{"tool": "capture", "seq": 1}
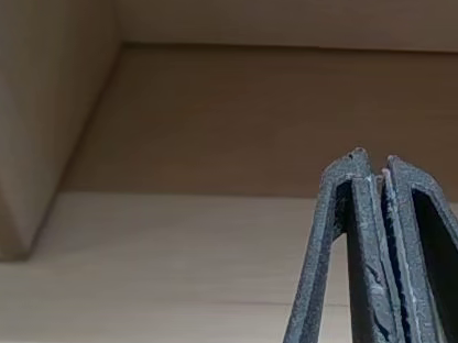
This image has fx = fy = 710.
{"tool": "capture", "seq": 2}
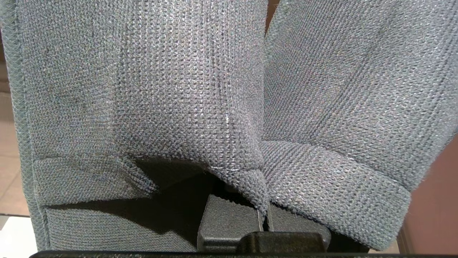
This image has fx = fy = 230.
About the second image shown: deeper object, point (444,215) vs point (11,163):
point (11,163)
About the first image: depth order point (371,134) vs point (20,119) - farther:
point (371,134)
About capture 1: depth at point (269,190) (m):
1.06
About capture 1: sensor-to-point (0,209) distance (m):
0.94
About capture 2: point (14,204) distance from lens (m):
0.66
